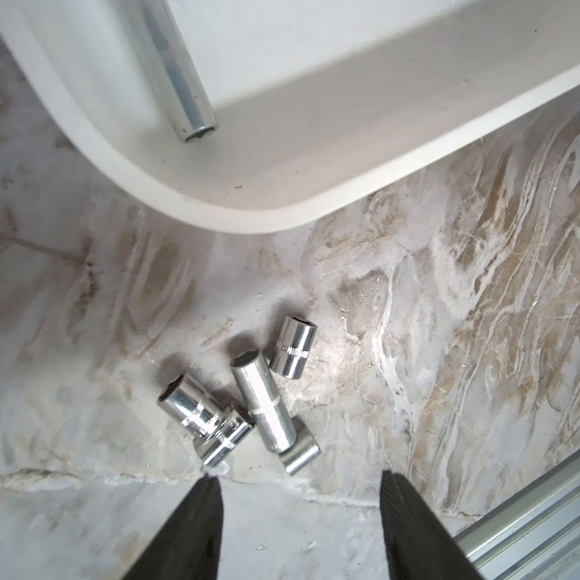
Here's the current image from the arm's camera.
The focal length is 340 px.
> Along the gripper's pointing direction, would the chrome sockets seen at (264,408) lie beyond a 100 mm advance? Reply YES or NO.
NO
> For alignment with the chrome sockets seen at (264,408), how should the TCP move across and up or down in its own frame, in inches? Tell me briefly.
It's 0.7 in left and 0.9 in down.
